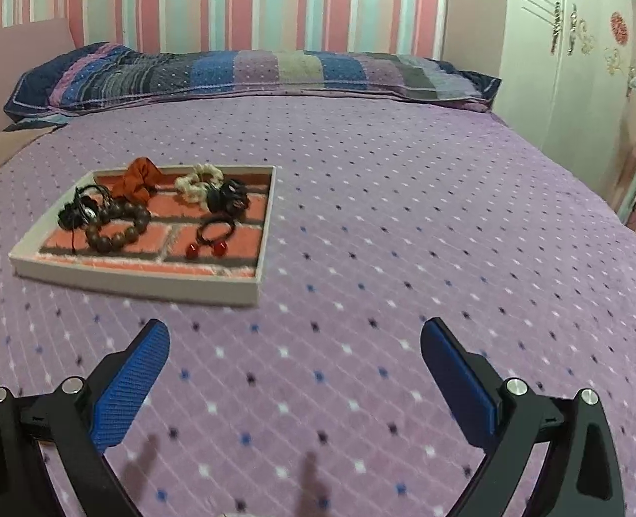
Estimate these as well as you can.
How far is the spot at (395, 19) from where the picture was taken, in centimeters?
131.8
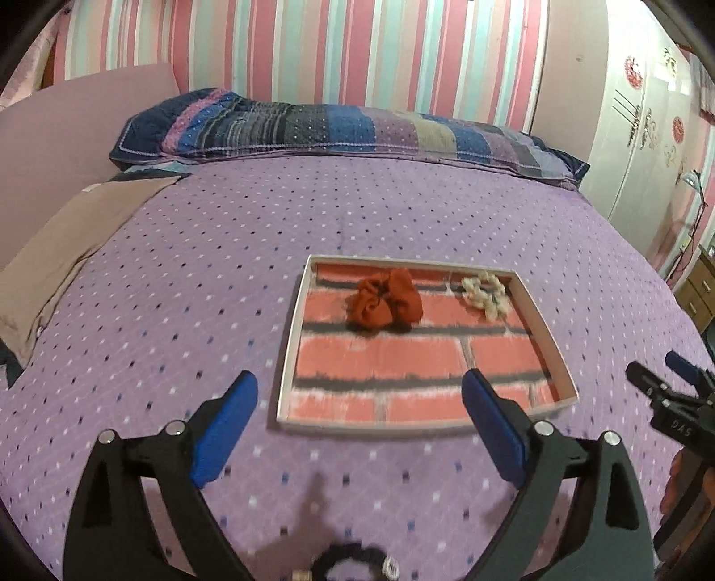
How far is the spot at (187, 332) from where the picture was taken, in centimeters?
30.4
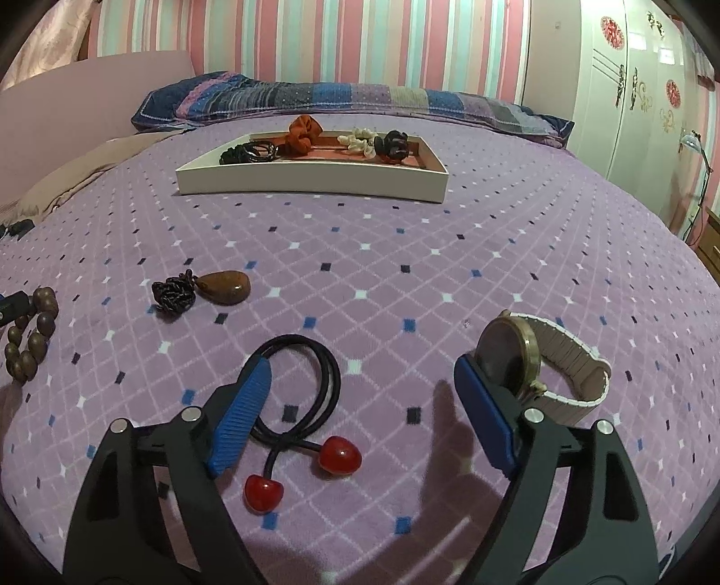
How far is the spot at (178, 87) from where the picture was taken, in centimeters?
96.6
